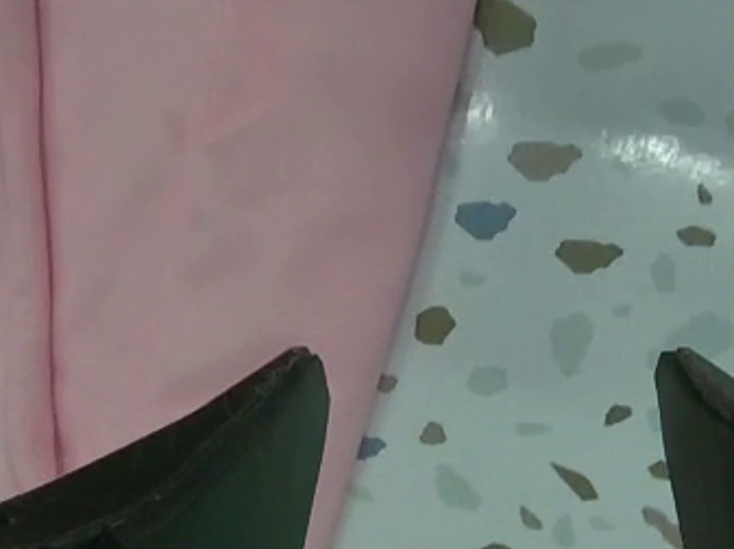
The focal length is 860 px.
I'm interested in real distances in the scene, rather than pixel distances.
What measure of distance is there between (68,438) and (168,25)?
18.9 centimetres

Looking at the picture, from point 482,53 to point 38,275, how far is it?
0.20 meters

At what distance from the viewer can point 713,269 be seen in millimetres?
226

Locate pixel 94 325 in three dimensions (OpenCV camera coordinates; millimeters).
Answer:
(-100, 19, 338)

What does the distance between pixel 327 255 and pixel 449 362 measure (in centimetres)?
5.2

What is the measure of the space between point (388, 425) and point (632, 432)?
0.08 meters

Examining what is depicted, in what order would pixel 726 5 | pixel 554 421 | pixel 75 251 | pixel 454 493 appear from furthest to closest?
pixel 75 251 → pixel 454 493 → pixel 554 421 → pixel 726 5

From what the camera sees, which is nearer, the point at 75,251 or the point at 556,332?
the point at 556,332

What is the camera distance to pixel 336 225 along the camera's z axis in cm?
27.2

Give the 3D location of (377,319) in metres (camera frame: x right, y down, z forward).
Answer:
(0.004, 0.014, 0.280)

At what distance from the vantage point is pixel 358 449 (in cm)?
30.8

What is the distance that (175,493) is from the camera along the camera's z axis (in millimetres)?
87

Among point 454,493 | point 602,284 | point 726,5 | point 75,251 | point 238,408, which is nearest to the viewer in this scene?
point 238,408

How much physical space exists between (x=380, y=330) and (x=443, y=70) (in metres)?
0.09

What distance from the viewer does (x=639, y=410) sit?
9.98 inches

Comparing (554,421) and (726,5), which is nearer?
(726,5)

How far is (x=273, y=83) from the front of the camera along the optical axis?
0.26 metres

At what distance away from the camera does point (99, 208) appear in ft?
1.02

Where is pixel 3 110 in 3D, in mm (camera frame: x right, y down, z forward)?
(-122, -56, 310)

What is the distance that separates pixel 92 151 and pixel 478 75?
14.0cm

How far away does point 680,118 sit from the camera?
0.21 m

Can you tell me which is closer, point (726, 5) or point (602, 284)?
point (726, 5)

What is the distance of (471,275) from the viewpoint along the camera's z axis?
260 millimetres
